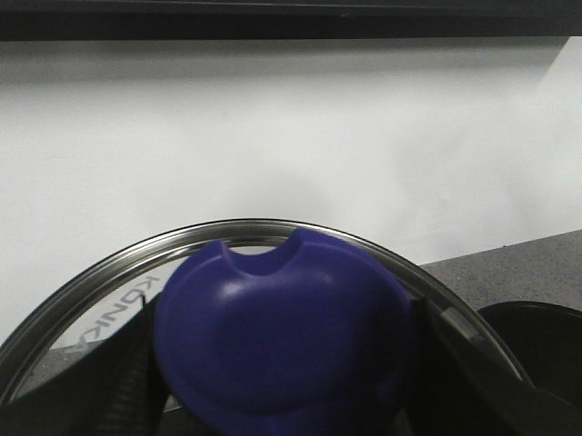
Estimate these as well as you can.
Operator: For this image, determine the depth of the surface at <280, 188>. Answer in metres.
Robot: 0.430 m.
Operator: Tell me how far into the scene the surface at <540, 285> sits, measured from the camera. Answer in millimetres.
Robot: 557 mm.
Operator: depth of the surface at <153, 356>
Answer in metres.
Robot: 0.090 m.
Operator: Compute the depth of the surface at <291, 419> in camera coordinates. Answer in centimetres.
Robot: 9.3 cm.
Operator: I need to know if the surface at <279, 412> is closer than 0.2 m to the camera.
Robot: Yes.
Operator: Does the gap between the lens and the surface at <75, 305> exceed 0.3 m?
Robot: No.
